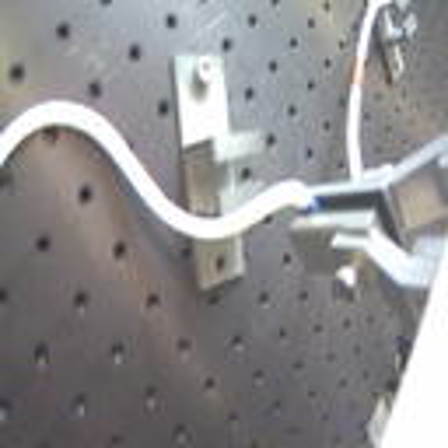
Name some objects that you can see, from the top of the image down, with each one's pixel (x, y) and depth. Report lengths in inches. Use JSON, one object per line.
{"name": "silver metal bracket", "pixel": [390, 36], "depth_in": 11.3}
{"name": "white cable", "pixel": [85, 120], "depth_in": 5.6}
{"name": "silver metal bracket", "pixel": [211, 152], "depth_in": 6.3}

